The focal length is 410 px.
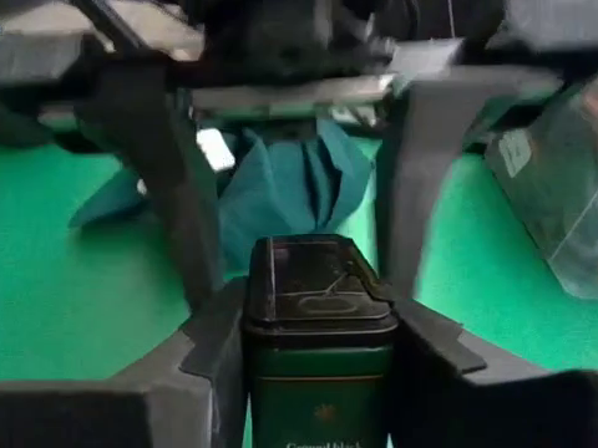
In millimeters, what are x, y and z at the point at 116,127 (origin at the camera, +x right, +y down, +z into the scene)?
(-52, -27, 111)

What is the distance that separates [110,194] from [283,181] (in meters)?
0.136

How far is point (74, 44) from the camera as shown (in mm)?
111

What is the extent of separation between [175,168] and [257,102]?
0.037m

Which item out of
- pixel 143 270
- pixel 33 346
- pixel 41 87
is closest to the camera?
pixel 41 87

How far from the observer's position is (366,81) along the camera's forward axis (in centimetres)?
13.2

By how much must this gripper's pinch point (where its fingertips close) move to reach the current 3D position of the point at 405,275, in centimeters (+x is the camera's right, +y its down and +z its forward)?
(2.7, -0.4, 0.7)

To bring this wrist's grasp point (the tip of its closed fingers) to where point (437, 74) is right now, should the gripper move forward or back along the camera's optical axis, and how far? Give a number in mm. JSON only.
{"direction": "forward", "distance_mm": 19}

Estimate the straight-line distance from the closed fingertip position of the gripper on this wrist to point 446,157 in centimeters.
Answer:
5.5

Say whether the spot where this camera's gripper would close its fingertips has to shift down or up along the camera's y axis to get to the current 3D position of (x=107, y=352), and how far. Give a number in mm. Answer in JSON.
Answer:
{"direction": "down", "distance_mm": 61}

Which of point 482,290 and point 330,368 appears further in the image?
point 482,290

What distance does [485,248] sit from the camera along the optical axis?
0.378 meters

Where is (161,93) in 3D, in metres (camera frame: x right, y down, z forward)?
(-0.039, -0.037, 0.112)

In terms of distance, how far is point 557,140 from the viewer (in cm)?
36.9

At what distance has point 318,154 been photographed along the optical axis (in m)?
0.325

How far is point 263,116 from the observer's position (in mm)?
138

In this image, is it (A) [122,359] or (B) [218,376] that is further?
(A) [122,359]

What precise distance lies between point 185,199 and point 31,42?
63mm

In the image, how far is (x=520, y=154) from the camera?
42.1cm

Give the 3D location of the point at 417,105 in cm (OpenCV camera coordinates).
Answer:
(3.2, -3.3, 11.3)

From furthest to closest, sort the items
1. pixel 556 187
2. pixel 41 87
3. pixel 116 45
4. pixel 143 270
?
1. pixel 116 45
2. pixel 556 187
3. pixel 143 270
4. pixel 41 87

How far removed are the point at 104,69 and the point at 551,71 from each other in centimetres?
13.1

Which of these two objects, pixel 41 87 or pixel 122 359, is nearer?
pixel 41 87

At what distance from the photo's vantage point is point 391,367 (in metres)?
0.083

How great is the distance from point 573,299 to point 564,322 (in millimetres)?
33

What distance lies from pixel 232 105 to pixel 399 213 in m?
0.064

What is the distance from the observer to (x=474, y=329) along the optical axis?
12.09 inches
